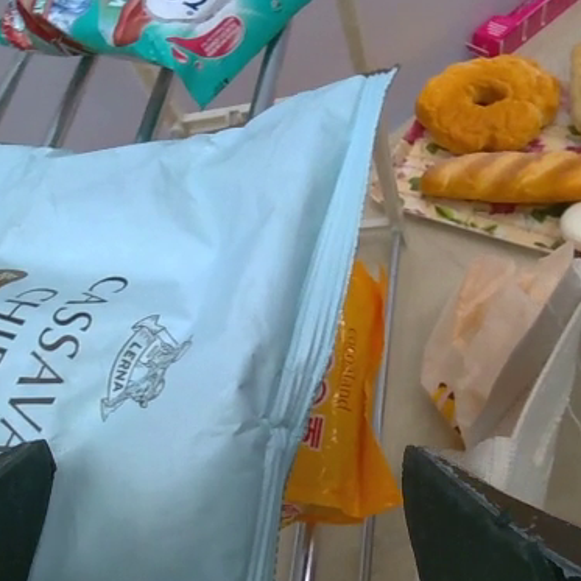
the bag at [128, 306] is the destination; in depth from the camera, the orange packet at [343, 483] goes closer
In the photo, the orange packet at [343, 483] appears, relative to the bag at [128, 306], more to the right.
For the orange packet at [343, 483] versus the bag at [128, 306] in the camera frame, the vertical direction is down.
